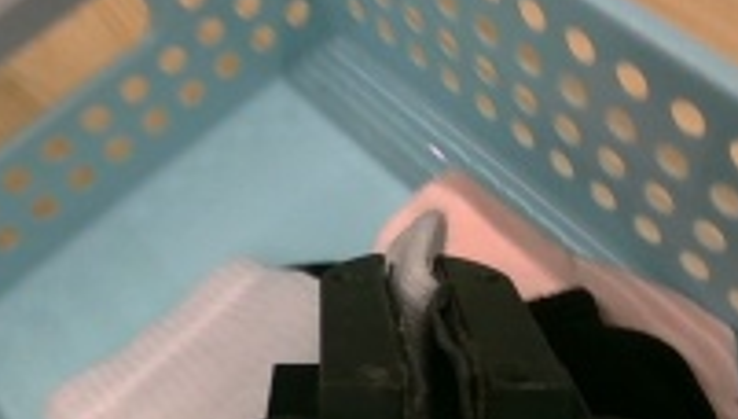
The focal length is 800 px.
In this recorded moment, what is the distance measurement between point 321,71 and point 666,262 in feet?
0.434

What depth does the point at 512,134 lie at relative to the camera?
236mm

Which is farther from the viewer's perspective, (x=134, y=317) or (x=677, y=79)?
(x=134, y=317)

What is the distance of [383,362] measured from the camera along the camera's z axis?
3.25 inches

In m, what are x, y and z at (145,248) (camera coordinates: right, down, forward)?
(-0.073, 0.013, 0.258)

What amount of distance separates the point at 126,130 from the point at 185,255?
43 mm

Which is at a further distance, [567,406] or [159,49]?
[159,49]

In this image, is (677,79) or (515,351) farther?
(677,79)

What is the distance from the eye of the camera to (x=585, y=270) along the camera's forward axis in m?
0.219

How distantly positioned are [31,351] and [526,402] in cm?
20.9

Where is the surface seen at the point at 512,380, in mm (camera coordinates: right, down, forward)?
(14, 17, 79)

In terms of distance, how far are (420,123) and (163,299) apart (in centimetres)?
10.0

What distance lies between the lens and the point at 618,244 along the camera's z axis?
0.739 ft

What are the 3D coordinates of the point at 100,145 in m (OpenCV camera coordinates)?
(-0.083, -0.020, 0.247)

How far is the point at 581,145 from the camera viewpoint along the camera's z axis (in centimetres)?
21.1

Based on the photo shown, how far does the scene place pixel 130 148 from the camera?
0.255 m

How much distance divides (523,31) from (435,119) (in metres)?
0.065

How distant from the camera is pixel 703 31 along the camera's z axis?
27.0 centimetres

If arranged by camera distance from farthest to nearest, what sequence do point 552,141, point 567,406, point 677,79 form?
point 552,141 > point 677,79 > point 567,406

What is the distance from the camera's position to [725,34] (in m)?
0.268

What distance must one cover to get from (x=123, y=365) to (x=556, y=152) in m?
0.130

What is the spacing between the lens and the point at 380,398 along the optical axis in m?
0.078

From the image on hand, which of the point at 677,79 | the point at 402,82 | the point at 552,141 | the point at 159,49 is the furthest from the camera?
the point at 402,82
